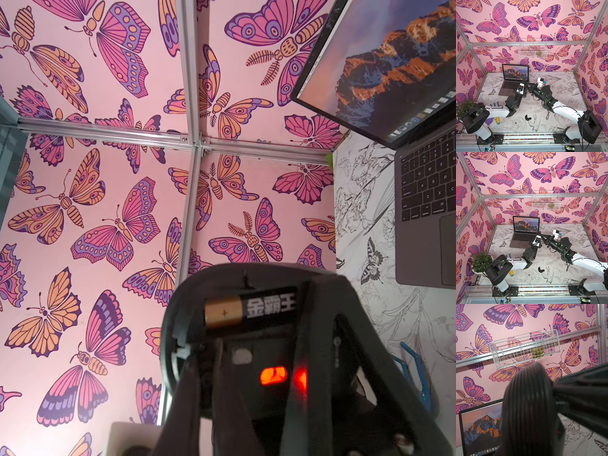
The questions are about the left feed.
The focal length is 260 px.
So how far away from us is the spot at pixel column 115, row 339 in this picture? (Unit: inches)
It's about 25.4 in away.
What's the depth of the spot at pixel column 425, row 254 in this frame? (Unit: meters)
Looks like 0.394 m.
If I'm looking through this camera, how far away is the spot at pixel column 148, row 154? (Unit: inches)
Close to 30.2 in.
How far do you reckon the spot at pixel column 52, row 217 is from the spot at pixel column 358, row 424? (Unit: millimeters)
roughly 827 mm
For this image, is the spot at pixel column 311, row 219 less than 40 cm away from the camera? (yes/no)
no
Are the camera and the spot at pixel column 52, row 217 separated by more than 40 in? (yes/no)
no
